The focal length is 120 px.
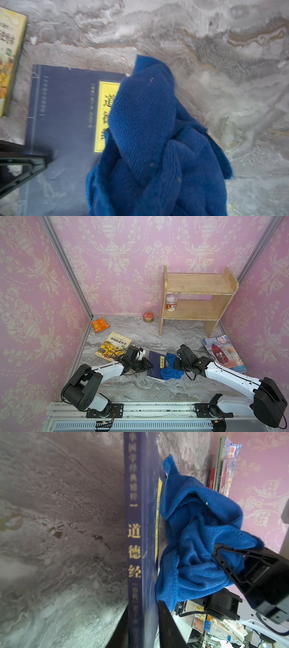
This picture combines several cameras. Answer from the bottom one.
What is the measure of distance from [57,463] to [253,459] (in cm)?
70.3

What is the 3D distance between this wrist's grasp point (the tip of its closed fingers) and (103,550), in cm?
6.5

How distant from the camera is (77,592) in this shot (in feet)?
0.36

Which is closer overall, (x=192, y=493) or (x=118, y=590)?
(x=118, y=590)

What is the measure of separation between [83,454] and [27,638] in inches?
5.18

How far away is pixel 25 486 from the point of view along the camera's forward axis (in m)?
0.07

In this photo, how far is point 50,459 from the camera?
7.8 centimetres

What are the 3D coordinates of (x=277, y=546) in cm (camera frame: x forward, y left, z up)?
(50.7, -57.2, -2.8)

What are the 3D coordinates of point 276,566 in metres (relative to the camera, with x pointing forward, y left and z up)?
(0.150, -0.166, -0.032)

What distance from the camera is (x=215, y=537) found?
6.30 inches

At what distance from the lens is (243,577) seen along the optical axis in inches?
6.82

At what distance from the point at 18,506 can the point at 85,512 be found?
3.9cm

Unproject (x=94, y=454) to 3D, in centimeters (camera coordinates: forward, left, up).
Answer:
(9.9, 4.0, 6.5)

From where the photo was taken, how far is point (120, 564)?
14.8 centimetres

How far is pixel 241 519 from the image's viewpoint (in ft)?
0.52

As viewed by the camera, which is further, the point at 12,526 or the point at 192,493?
the point at 192,493

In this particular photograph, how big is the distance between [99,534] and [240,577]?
199 millimetres

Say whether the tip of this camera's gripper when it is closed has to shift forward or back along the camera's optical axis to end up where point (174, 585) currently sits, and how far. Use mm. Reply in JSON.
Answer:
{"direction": "forward", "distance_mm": 52}

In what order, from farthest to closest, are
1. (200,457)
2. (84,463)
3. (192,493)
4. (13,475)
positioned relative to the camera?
(200,457)
(192,493)
(84,463)
(13,475)

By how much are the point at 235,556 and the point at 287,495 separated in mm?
543

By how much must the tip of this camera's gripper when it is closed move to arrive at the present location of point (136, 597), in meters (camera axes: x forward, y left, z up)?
(-0.026, 0.007, 0.018)

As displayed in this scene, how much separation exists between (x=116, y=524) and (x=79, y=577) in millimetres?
58

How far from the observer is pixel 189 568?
0.537ft

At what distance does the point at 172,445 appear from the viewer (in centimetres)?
19.0

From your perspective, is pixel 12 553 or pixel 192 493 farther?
pixel 192 493

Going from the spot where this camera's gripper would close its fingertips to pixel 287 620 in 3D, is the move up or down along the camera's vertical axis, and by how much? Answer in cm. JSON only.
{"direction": "down", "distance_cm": 4.0}

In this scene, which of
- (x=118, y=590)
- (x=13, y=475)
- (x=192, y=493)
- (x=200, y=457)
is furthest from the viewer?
(x=200, y=457)
